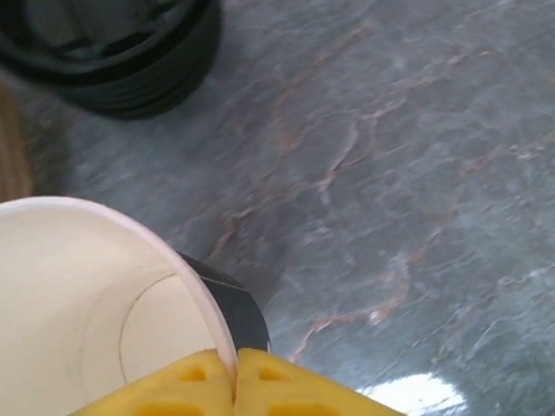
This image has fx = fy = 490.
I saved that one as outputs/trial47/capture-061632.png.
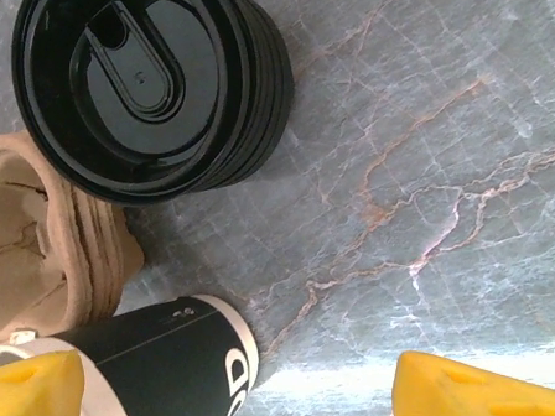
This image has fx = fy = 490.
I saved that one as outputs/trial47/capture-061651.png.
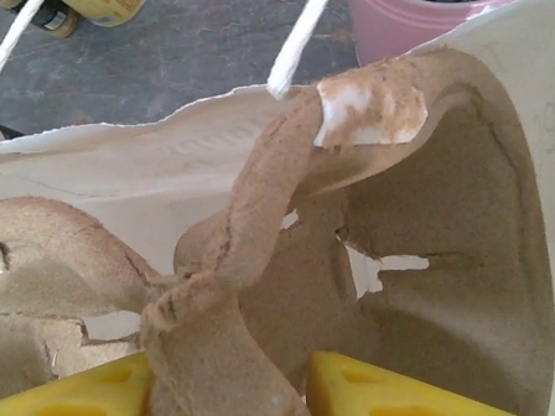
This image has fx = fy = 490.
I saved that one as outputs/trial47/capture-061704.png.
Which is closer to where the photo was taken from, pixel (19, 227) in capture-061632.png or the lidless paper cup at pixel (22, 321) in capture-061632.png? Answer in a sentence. Of pixel (19, 227) in capture-061632.png and the lidless paper cup at pixel (22, 321) in capture-061632.png, nearest the camera position is pixel (19, 227) in capture-061632.png.
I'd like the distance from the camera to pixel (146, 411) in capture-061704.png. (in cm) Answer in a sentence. The camera is separated from pixel (146, 411) in capture-061704.png by 7.0 cm.
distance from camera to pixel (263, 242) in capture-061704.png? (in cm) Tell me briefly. The depth of pixel (263, 242) in capture-061704.png is 7.0 cm.
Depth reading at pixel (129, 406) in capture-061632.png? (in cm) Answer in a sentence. In camera coordinates, pixel (129, 406) in capture-061632.png has a depth of 6.9 cm.
